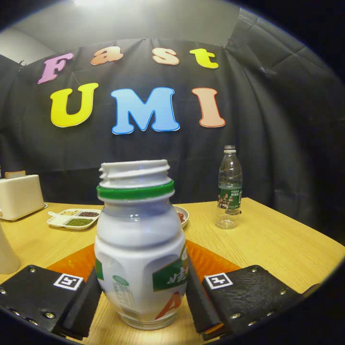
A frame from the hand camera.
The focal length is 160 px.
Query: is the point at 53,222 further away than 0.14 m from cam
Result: Yes
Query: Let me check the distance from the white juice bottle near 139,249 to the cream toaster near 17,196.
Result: 0.554 m
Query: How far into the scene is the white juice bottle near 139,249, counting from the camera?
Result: 0.064 m
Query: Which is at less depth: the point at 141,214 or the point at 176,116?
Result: The point at 141,214
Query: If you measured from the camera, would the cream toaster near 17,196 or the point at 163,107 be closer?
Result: The cream toaster near 17,196
